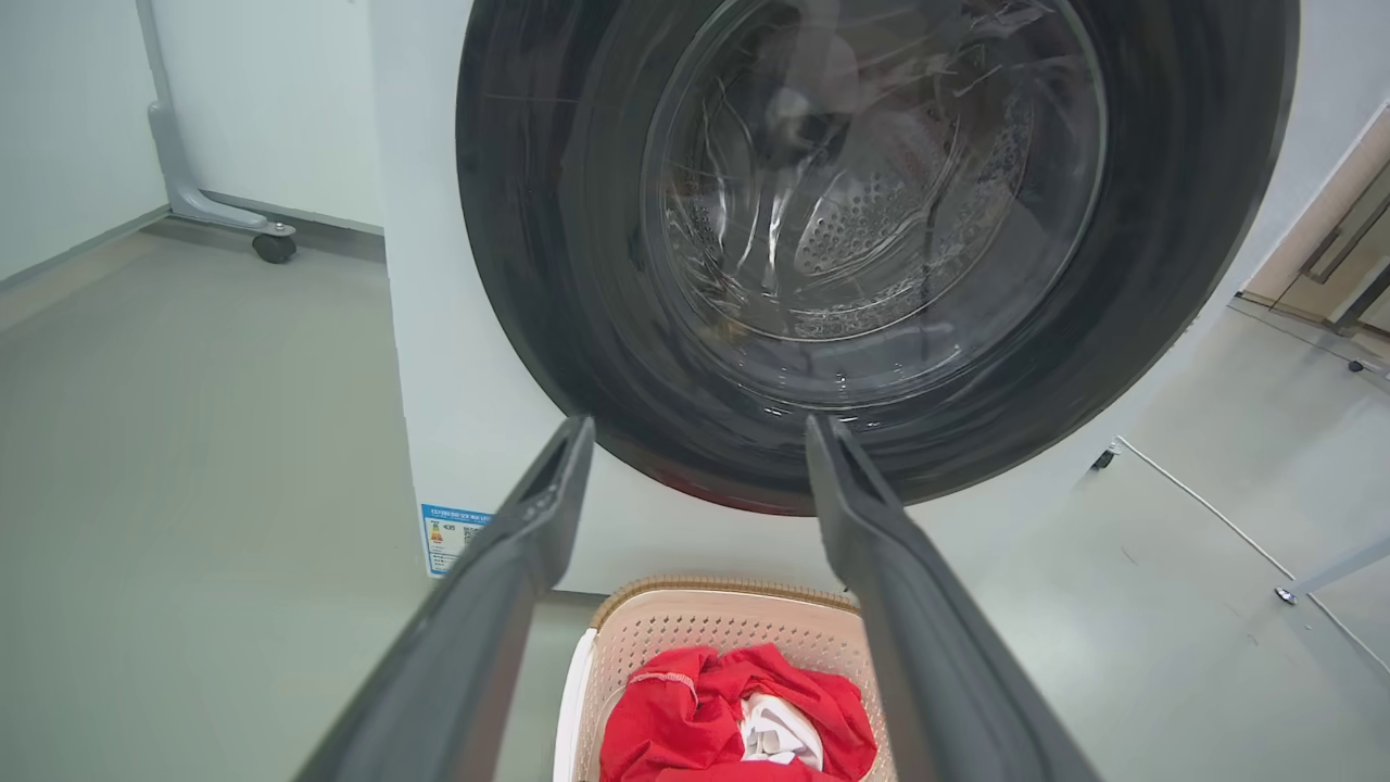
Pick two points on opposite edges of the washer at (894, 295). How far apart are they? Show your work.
Physical span ≈ 56.0 cm
Opposite edges: (392, 295), (1230, 295)
Span in pixels = 1230 - 392 = 838 px
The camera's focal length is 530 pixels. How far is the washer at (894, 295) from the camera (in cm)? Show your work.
Depth = focal length * physical span / span in pixels = 530 * 56.0 / 838 = 35.4 cm
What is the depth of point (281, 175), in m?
0.97
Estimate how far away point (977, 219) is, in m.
0.36
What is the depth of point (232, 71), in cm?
85.4
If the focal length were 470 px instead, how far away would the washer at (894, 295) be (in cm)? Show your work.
Depth = focal length * physical span / span in pixels = 470 * 56.0 / 838 = 31.4 cm
